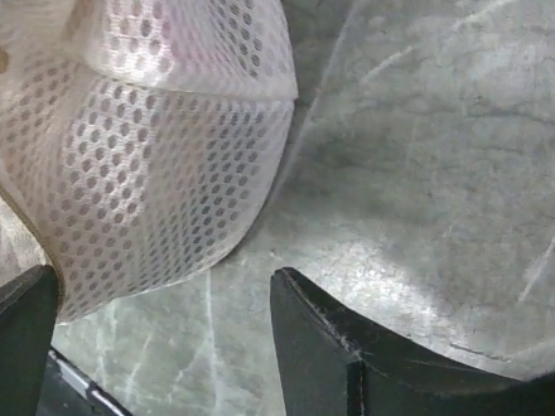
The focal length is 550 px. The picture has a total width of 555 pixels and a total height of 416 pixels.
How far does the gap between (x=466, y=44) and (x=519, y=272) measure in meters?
0.058

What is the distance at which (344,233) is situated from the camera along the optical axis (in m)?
0.173

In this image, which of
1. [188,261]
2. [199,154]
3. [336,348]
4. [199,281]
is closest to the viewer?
[336,348]

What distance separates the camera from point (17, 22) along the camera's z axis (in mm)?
124

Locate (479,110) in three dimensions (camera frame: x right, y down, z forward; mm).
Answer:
(49, -24, 145)

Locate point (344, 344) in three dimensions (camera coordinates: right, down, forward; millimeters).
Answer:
(10, 22, 90)

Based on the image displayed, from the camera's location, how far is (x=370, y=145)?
16.5 cm

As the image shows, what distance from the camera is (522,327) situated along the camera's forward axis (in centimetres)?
14.5

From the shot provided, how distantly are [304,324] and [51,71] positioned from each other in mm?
89

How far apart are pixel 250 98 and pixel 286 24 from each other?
2.9 cm

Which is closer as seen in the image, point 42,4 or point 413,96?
point 42,4

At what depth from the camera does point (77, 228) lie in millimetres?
141

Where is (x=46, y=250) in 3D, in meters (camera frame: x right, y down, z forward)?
(-0.061, 0.011, 0.137)

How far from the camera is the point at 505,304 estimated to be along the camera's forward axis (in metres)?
0.146

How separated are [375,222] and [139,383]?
0.504 feet

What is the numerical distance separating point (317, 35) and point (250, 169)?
0.045 meters

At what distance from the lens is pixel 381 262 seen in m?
0.167

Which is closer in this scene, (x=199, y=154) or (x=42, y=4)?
(x=42, y=4)

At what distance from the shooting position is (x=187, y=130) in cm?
14.4

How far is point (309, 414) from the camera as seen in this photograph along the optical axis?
0.356ft

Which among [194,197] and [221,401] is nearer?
[194,197]

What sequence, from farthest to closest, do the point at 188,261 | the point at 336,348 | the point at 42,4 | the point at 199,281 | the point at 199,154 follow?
the point at 199,281 → the point at 188,261 → the point at 199,154 → the point at 42,4 → the point at 336,348

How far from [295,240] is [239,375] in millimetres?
63
